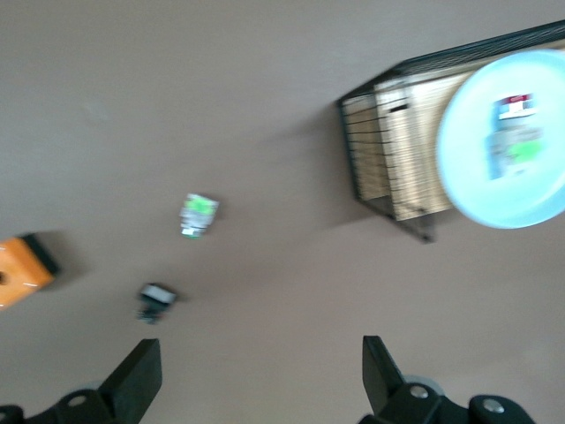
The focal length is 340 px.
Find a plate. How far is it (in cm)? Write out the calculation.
Position in the image: (521, 199)
Opposite edges: (500, 59), (500, 227)
Span in the image = 227 - 59 = 168 px
Real span ≈ 17.8 cm
Depth = focal length × real span / span in the image = 340 × 17.8 / 168 = 36.0 cm
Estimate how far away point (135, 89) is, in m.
0.488
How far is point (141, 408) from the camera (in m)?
0.129
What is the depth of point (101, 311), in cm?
55.9
